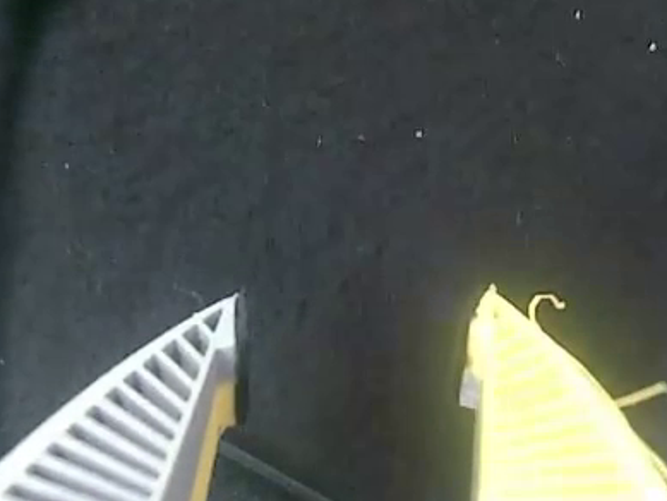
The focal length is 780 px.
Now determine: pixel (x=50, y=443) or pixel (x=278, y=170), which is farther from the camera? pixel (x=278, y=170)
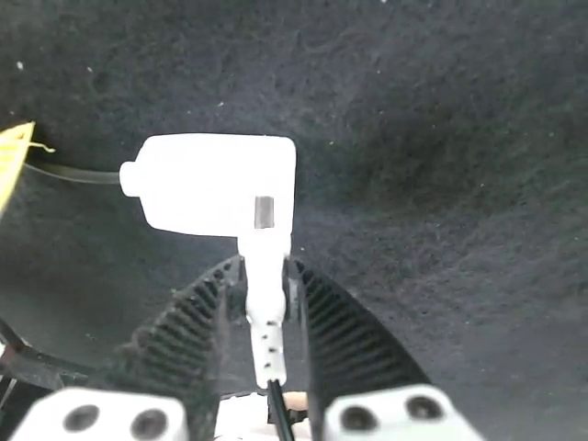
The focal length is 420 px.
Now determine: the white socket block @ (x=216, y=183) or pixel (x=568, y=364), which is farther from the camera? pixel (x=568, y=364)
